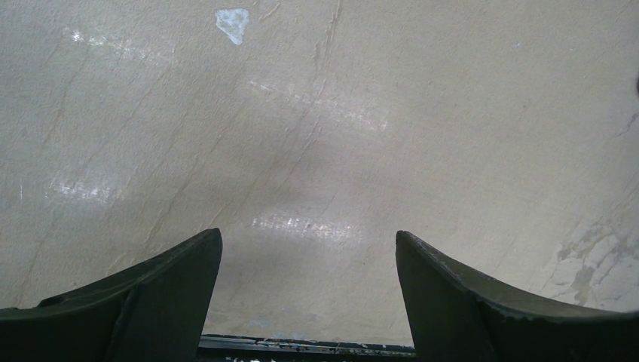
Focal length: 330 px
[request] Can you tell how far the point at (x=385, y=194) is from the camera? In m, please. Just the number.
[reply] 0.219
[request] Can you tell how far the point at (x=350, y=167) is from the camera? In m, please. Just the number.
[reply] 0.206
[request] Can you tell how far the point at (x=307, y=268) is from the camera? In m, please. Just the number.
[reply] 0.214
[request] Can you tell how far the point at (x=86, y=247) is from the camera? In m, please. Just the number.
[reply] 0.169
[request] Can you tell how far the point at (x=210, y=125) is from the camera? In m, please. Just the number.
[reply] 0.174
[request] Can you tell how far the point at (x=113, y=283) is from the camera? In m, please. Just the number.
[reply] 0.084
